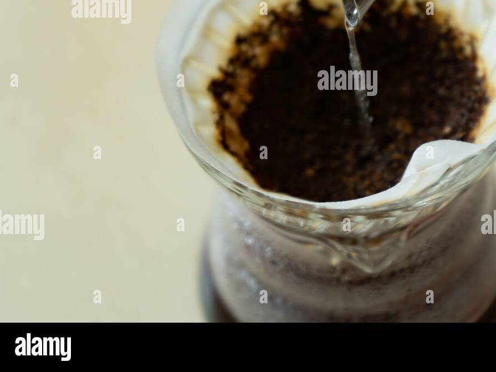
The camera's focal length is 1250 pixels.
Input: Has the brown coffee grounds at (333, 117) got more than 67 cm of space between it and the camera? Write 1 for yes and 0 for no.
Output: 0
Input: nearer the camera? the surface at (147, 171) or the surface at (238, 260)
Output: surface at (238, 260)
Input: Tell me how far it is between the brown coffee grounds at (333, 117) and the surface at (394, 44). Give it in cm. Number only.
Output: 3.1
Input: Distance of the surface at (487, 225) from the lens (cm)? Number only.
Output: 39.9
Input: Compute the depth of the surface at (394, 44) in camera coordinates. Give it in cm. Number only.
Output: 39.4
